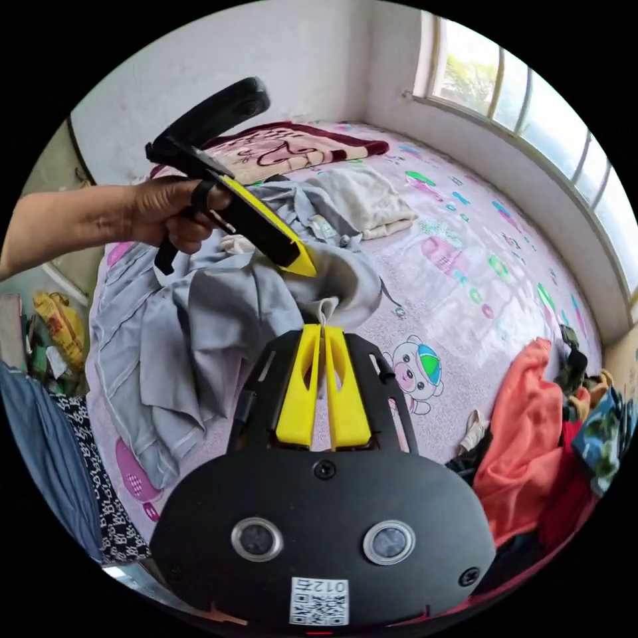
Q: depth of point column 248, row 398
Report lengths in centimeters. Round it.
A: Estimated at 7 cm.
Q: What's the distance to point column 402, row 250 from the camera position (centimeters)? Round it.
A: 40 cm, roughly.
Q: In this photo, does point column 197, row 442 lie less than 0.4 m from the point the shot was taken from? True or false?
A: True
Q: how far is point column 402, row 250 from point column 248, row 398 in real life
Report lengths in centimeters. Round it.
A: It comes to 45 cm.
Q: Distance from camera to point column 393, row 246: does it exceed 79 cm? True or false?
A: False
